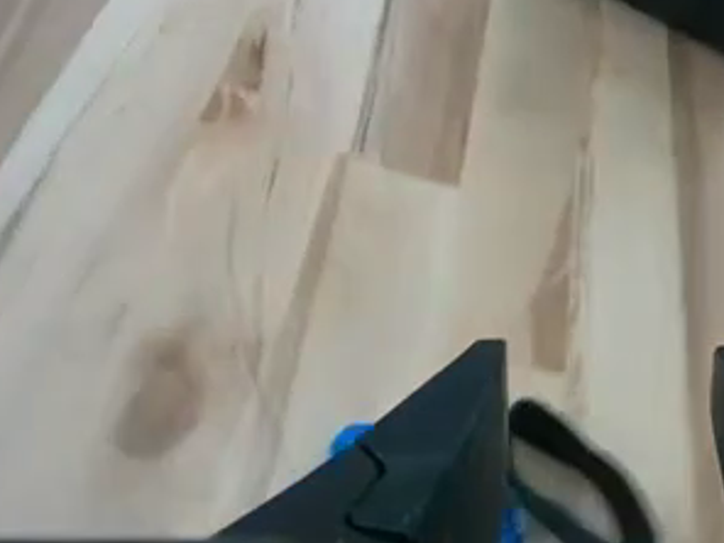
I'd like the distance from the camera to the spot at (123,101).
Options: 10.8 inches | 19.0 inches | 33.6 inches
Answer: 10.8 inches
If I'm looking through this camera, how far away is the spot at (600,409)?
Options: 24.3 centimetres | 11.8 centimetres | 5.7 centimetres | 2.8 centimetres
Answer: 24.3 centimetres
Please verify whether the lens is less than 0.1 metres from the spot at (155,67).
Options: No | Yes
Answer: No
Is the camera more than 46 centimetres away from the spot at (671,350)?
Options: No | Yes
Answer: No
